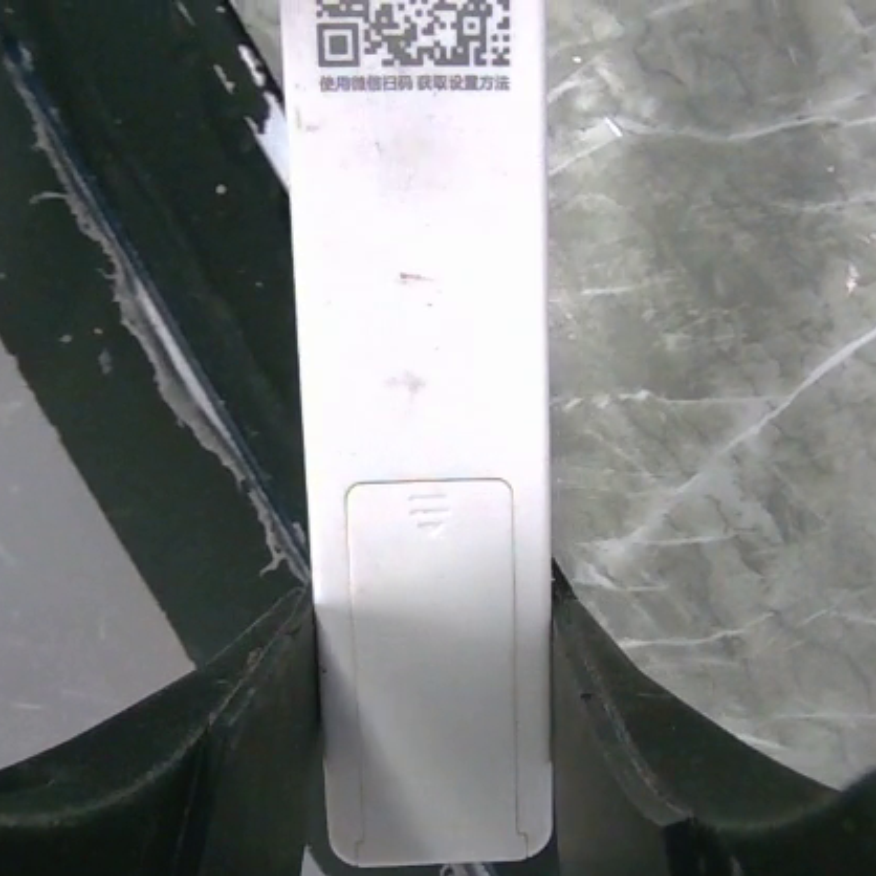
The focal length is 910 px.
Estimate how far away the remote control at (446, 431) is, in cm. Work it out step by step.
Real size ≈ 3.4 cm
Opposite edges: (304, 434), (547, 430)
Apparent size = √((547 - 304)² + (434 - 430)²) = 243 px
Depth = focal length × real size / apparent size = 910 × 3.4 / 243 = 12.7 cm
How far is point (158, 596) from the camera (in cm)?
27.2
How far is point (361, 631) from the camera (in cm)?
13.2
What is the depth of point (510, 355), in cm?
12.6
